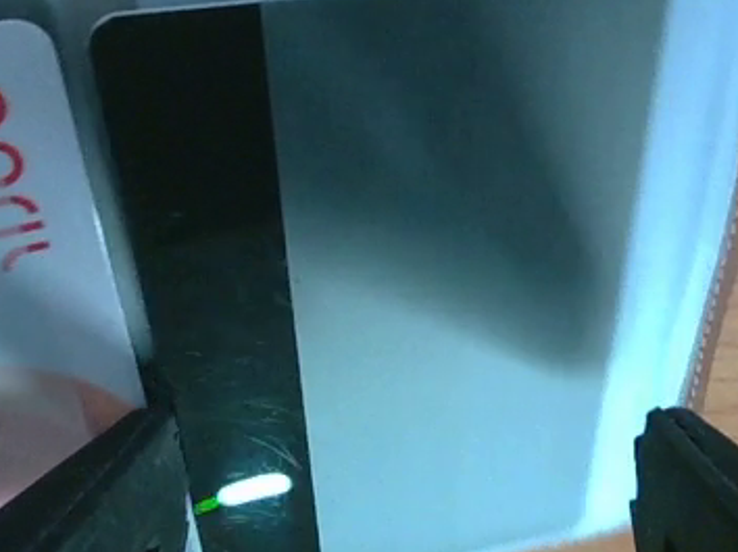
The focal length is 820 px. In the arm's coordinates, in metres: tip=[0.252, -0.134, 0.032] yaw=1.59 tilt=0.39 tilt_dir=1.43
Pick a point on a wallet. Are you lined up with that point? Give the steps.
Wallet: at (367, 159)
Where the gripper would land: (390, 426)
Offset right in the picture ≈ -0.002 m
Offset up in the picture ≈ 0.038 m
Picture right, in the arm's axes = (cos(yaw), sin(yaw)) = (cos(1.59), sin(1.59)) = (-0.019, 1.000)
Picture up, in the arm's axes = (-sin(yaw), cos(yaw)) = (-1.000, -0.019)
Move = offset right * picture right + offset up * picture up = -0.002 * (-0.019, 1.000) + 0.038 * (-1.000, -0.019) = (-0.038, -0.003) m
Goal = tip + move = (0.252, -0.134) + (-0.038, -0.003) = (0.214, -0.137) m
Distance to move = sqrt((-0.038)^2 + (-0.003)^2) = 0.038 m
Lined up (within 0.02 m)? 0.038 >= 0.02, so no
